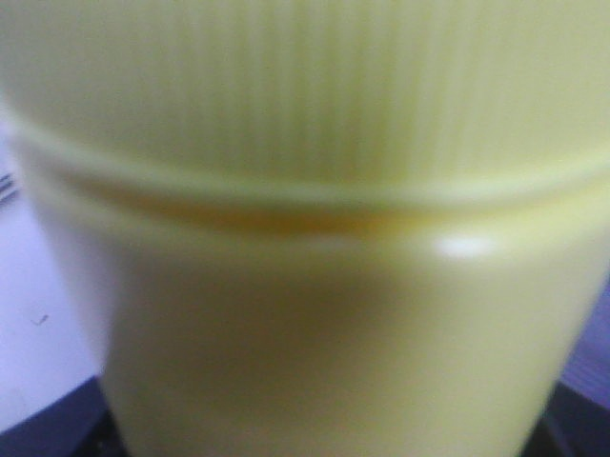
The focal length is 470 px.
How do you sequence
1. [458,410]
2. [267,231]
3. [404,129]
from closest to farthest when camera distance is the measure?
1. [458,410]
2. [267,231]
3. [404,129]

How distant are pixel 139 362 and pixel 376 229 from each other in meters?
0.09

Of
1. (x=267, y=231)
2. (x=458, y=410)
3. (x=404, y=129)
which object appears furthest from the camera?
(x=404, y=129)

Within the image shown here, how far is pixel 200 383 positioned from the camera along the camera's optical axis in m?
0.08

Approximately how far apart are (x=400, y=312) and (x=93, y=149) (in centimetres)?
9.7

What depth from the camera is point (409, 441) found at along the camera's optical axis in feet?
0.24

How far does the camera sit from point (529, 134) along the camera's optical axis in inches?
8.36

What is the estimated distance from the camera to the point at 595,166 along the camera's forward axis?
0.20 meters

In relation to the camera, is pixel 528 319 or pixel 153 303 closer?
pixel 153 303

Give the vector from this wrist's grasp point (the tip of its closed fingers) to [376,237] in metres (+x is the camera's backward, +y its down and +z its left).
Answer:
(-0.008, -0.027, -0.017)

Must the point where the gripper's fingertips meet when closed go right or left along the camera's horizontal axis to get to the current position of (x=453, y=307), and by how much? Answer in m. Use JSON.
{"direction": "right", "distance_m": 0.025}

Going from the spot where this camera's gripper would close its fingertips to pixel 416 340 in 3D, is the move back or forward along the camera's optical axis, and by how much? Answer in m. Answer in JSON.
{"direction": "back", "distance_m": 0.026}

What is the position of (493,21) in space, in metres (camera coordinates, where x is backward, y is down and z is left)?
(-0.136, -0.056, -0.055)

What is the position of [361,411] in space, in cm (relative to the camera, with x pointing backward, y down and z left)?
(-6.2, 2.6, -0.8)

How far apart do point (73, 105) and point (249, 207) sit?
0.06 m

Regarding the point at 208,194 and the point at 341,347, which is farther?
the point at 208,194

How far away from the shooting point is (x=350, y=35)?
12.4cm

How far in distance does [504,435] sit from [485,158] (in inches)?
6.43

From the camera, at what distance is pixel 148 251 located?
3.57 inches

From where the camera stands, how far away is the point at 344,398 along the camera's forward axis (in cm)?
6.1

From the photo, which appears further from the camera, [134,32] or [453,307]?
[134,32]

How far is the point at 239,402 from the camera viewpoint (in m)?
0.08

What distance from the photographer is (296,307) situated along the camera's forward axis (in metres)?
0.07

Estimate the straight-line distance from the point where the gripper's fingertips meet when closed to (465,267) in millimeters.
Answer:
43

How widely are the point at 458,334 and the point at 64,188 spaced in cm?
11.6

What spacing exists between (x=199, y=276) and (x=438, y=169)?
0.14 meters

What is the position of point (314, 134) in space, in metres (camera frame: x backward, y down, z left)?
(-0.119, -0.021, -0.003)
